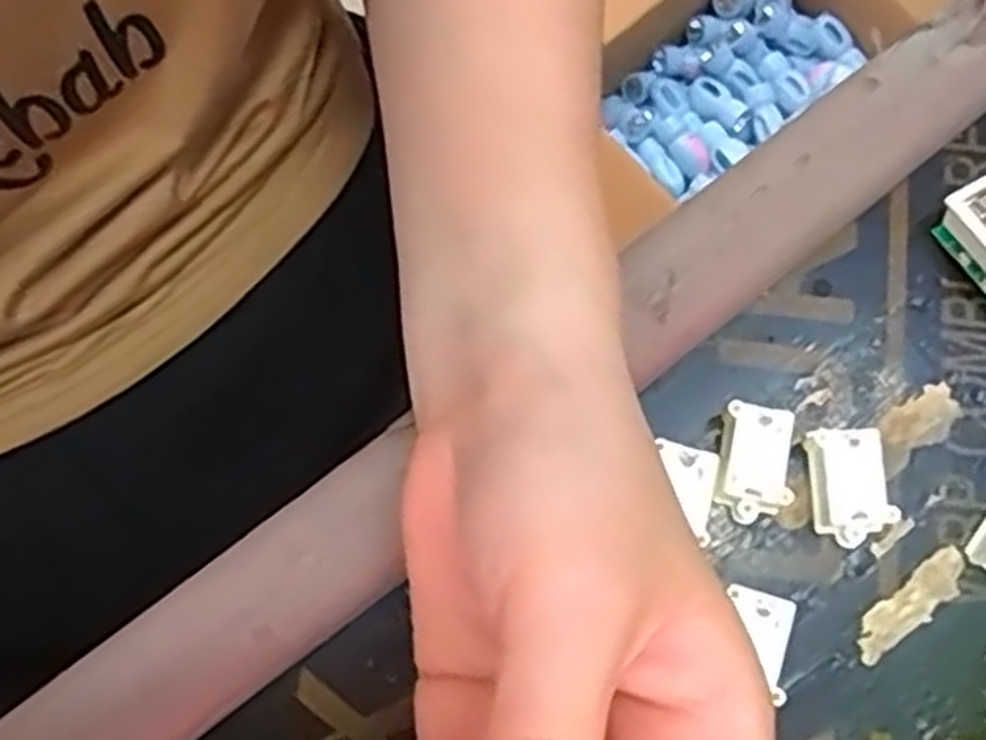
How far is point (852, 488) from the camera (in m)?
0.238
